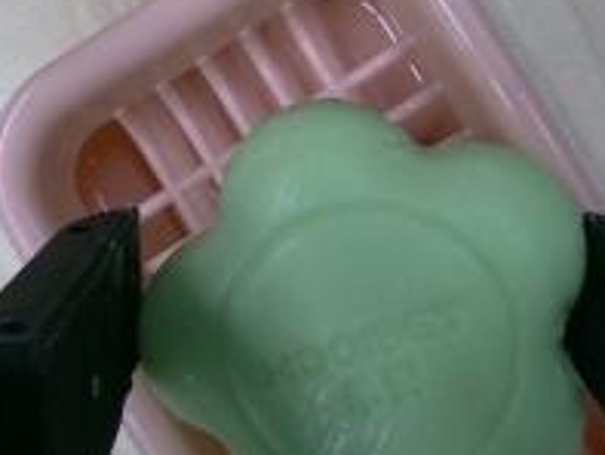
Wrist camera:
The camera sees the pink soap dish near x=102, y=112 at a depth of 114 millimetres.
In camera coordinates, point x=185, y=269 has a depth of 78 millimetres.
From the lens, point x=195, y=395 is about 79 millimetres away.
As for point x=173, y=146 and the green soap near x=363, y=327, the farther away is point x=173, y=146.
The photo places point x=284, y=272 at a depth of 75 millimetres.
Comparing point x=594, y=96 with point x=480, y=308, the object at greater depth is point x=594, y=96.
